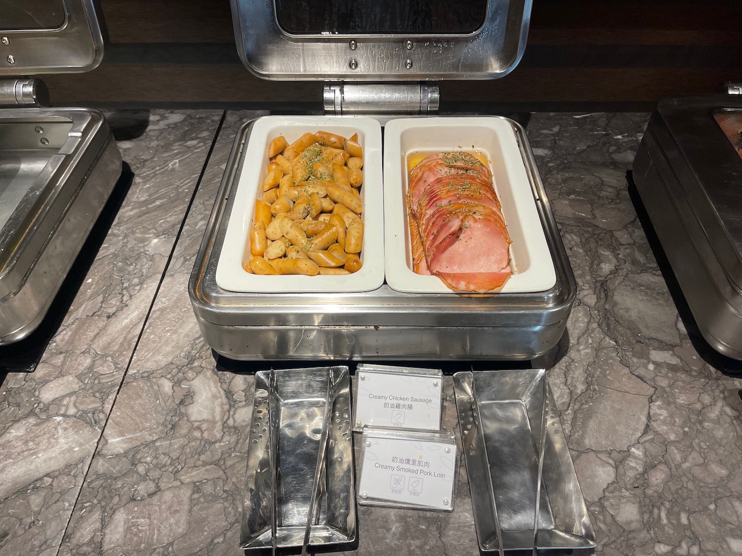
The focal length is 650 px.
1. Before I do anything, I need to know how wide the white rectangular dish at column 505, row 188 is. [cm]
Looks like 20.8cm.
2. Need to know how long the buffet label sign at column 409, row 472 is before moving on. [cm]
Approximately 9.2cm.
3. Which has the larger depth value, the buffet label sign at column 409, row 472 or the white rectangular dish at column 505, row 188?
It would be the white rectangular dish.
